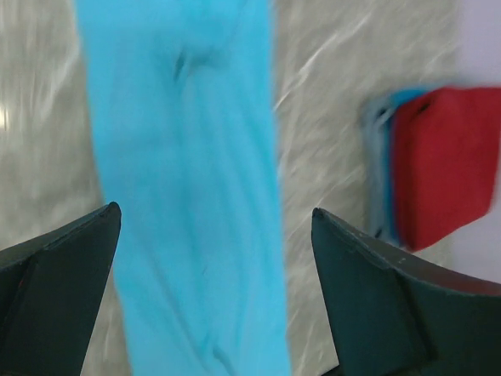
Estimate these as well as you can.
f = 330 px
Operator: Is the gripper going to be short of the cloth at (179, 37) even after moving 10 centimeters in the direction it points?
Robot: Yes.
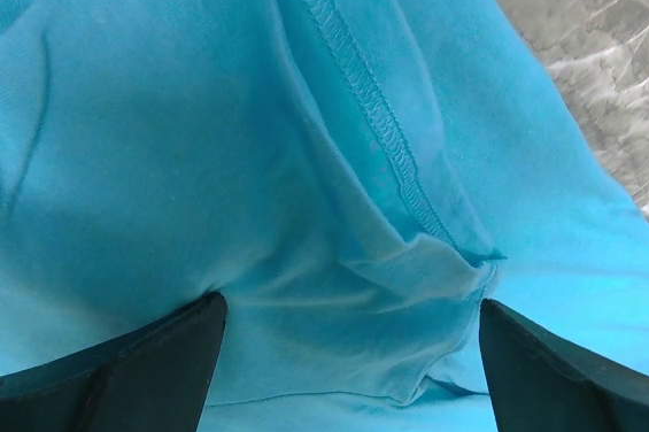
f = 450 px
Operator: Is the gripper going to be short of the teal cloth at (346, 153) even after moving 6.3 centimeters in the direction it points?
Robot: No.
